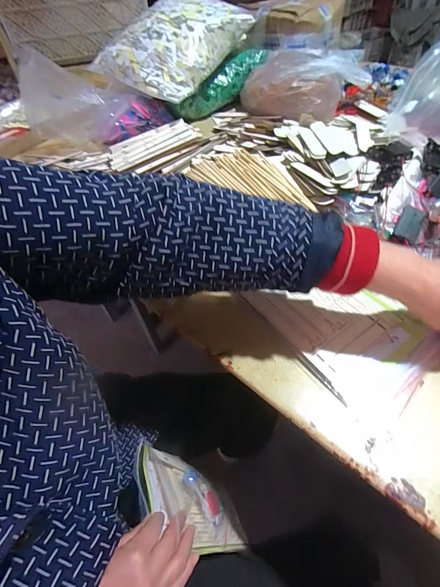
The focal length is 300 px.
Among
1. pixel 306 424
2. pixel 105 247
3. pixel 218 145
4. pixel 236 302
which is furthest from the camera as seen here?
pixel 218 145

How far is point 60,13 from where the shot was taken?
118.0cm

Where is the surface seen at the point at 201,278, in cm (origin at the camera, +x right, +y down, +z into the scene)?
(-1.8, -1.4, 28.2)

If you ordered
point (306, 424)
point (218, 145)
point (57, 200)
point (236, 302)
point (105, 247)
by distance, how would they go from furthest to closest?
1. point (218, 145)
2. point (236, 302)
3. point (306, 424)
4. point (105, 247)
5. point (57, 200)

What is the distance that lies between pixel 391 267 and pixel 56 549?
351mm

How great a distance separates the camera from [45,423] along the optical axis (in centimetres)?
20.6

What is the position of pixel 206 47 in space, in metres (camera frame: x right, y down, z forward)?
(-0.031, -0.580, 0.702)

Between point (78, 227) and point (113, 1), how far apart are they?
151.7cm

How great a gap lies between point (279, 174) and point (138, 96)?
16.79 inches

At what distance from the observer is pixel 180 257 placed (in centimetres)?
27.4

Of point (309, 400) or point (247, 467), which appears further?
point (247, 467)

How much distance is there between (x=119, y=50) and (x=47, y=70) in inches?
6.77

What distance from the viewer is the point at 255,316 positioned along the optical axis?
38.9 centimetres

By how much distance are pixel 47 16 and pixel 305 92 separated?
1.193m

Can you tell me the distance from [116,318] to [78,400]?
1.133 m

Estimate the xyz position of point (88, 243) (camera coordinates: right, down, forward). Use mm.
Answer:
(-103, -40, 233)

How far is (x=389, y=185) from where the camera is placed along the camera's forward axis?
0.472 metres

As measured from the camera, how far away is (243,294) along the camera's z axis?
1.340 ft

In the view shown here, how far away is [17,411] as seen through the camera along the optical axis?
199mm

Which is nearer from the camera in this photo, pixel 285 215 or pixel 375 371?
pixel 285 215

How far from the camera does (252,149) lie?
61.5cm

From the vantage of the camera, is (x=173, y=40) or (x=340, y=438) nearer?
(x=340, y=438)

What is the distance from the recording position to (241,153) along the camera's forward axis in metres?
0.598
